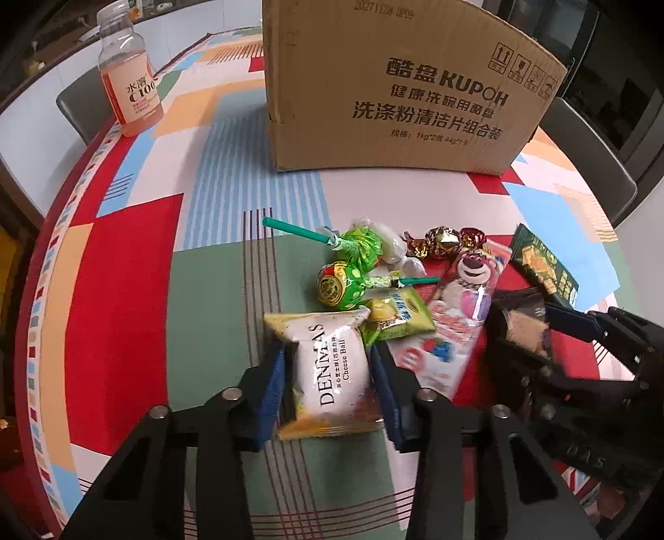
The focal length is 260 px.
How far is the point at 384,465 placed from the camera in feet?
0.338

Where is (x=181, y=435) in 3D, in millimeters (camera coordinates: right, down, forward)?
(-47, 49, 61)

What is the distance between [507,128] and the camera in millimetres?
145

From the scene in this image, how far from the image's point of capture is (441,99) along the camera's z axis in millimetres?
126

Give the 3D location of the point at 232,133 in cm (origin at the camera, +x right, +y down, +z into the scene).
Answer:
(-9.2, -14.2, 20.1)

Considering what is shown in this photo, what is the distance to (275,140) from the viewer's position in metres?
0.146

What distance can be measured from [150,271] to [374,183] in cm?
17.0

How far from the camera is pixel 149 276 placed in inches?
5.32

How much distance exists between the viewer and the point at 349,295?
0.388 feet

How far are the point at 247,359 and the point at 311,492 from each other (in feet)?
0.255

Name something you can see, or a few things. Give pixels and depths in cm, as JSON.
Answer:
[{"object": "round table", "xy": [125, 256], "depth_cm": 13.9}]

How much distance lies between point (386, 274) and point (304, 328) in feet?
0.183

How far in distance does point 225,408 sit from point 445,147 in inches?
8.59

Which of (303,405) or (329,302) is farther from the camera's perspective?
(329,302)

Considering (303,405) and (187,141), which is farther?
(187,141)

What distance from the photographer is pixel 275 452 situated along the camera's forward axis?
10.3 cm

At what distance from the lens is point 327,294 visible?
4.80 inches

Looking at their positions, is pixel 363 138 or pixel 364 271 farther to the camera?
pixel 363 138
